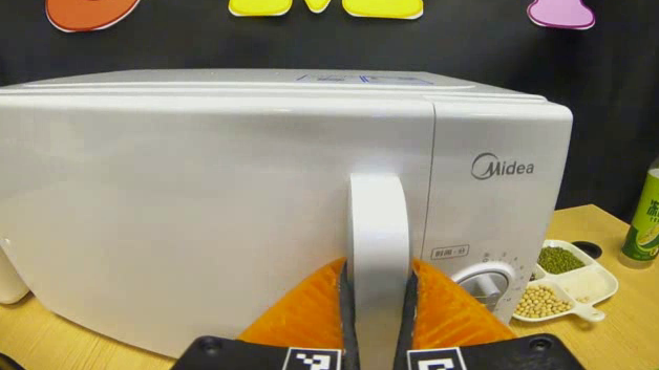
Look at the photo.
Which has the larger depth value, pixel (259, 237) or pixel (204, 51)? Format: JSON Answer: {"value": "pixel (204, 51)"}
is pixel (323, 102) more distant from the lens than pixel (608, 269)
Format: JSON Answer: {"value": false}
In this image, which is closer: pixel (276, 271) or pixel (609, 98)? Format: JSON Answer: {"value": "pixel (276, 271)"}
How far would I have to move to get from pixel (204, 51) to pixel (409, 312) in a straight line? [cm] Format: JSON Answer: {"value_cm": 57}
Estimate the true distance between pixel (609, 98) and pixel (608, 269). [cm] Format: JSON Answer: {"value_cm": 49}
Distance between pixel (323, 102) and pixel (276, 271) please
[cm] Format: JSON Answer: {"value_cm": 9}
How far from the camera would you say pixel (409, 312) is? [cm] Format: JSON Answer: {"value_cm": 11}
